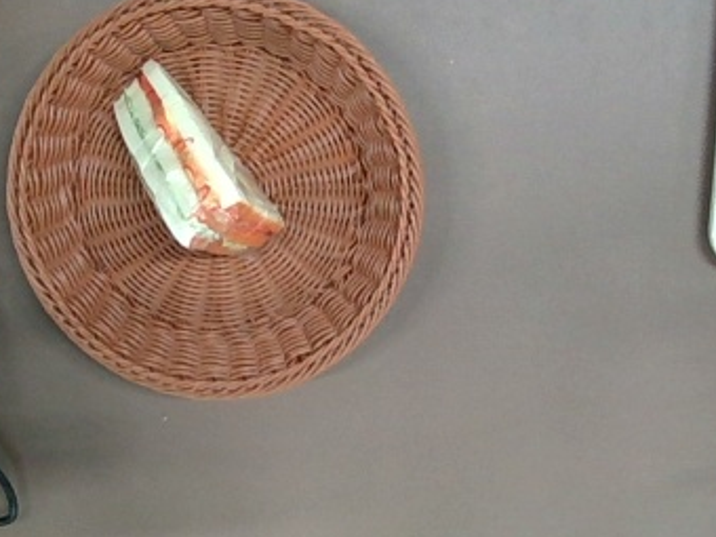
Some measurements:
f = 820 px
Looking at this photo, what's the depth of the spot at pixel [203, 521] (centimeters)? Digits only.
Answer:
66.4
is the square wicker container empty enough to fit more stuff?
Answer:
The wicker container is round, not square, and it has plenty of free room.
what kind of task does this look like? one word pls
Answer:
Pick-and-place
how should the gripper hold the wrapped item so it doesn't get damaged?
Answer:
Lightly, across its narrow width
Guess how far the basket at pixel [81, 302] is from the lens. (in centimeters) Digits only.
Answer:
58.6
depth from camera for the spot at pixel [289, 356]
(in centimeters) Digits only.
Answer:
60.3
